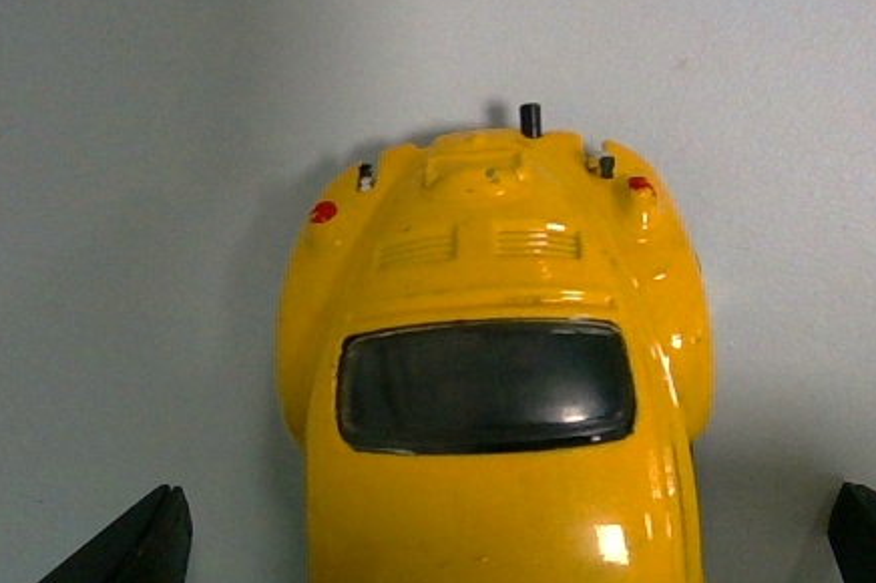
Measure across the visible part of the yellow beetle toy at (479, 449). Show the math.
Physical size ~ 3.7 cm
Opposite edges: (302, 449), (692, 449)
Size in pixels = 692 - 302 = 390 px
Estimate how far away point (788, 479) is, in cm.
10.2
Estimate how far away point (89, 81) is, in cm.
10.2
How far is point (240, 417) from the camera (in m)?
0.109
